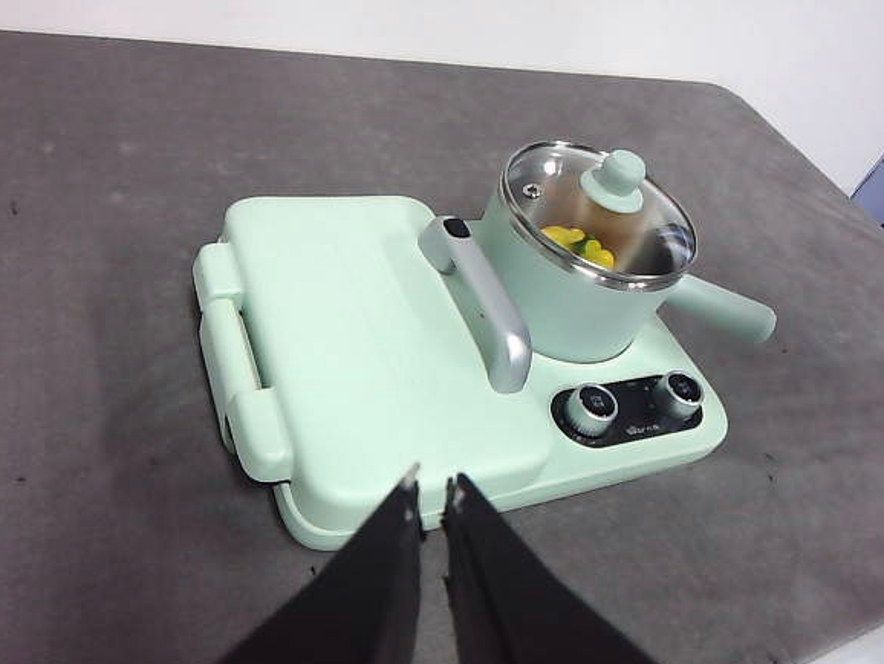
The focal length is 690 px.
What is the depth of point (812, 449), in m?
0.625
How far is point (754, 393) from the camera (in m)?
0.653
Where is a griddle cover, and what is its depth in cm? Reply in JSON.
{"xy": [349, 323], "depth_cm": 44.4}
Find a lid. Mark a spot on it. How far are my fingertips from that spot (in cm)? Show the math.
Where the fingertips would meet: pixel (440, 498), depth: about 12.3 cm
Lid: pixel (600, 213), depth: about 49.7 cm
Forward = object depth - fingertip depth = 49.7 - 12.3 = 37.4 cm
Right of the fingertips: about 11.7 cm
Down from the fingertips: about -11.4 cm
Total distance = sqrt(forward^2 + right^2 + down^2) = sqrt(37.4^2 + 11.7^2 + (-11.4)^2) = 40.8 cm
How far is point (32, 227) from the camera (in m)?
0.538
